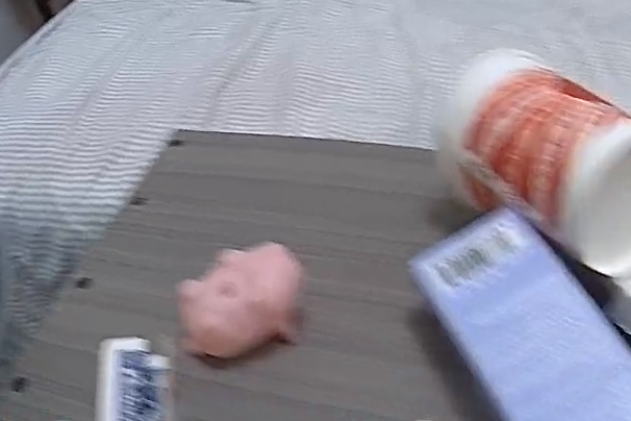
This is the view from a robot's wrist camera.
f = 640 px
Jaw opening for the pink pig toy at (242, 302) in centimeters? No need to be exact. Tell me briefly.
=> About 4 centimetres, judging by the image.
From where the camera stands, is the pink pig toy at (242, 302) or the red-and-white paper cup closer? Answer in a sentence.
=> The red-and-white paper cup is in front.
